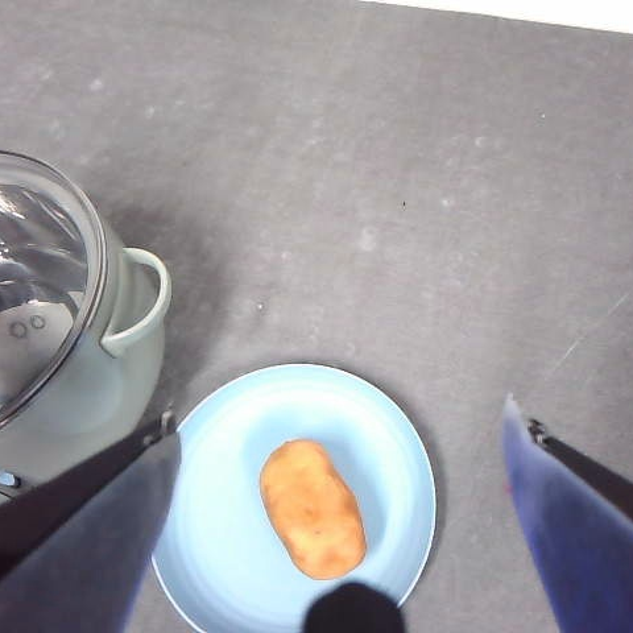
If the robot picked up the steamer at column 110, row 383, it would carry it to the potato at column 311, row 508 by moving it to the right in the frame.
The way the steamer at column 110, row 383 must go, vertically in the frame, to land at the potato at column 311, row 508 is down.
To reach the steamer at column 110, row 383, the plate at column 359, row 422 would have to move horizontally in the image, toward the left.
